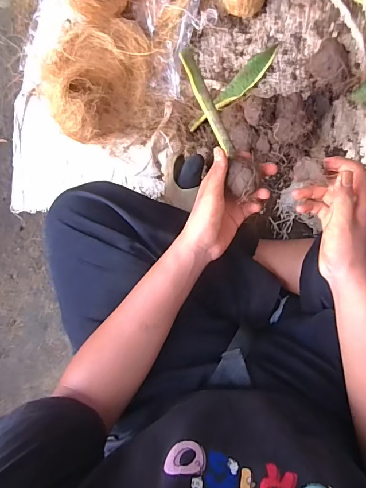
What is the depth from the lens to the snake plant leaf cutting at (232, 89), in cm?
63.9
